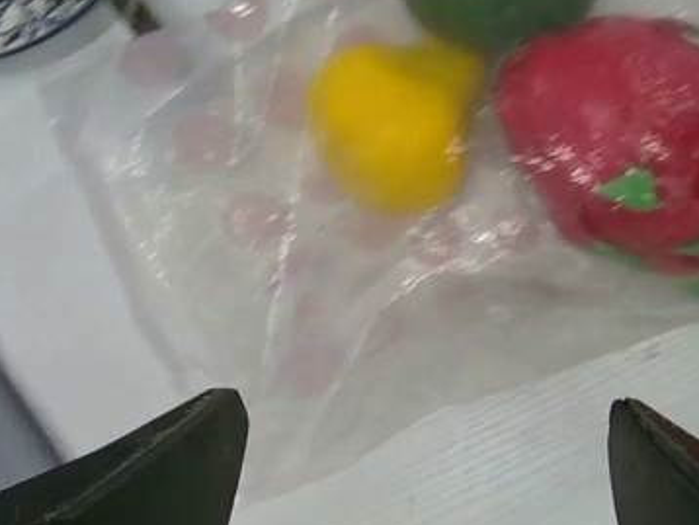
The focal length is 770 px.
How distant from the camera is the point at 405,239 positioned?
377 mm

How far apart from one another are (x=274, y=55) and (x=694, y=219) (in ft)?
0.689

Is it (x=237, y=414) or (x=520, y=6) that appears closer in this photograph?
(x=237, y=414)

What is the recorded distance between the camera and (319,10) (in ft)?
1.230

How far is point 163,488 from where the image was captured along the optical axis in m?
0.112

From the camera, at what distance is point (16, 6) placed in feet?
1.246

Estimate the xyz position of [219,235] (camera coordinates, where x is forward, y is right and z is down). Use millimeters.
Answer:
(391, -63, -13)

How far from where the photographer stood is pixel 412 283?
0.379 m

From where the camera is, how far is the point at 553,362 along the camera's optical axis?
37.1 centimetres

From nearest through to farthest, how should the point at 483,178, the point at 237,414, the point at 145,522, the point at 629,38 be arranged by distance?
the point at 145,522, the point at 237,414, the point at 629,38, the point at 483,178

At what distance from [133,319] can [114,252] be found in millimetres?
34

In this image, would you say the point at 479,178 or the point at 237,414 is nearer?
the point at 237,414

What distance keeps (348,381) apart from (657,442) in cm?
28.3

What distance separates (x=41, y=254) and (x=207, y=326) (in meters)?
0.090

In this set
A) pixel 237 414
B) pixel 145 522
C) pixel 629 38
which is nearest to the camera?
pixel 145 522

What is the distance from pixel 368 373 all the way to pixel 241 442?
0.771ft

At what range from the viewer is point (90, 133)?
397mm

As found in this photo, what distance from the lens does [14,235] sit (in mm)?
408

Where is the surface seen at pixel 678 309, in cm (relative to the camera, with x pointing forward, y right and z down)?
(35.9, 16.1, 2.2)

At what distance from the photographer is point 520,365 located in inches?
14.71

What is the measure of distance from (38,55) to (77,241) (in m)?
0.090

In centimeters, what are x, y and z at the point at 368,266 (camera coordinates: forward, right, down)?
(38.1, 1.0, 0.2)
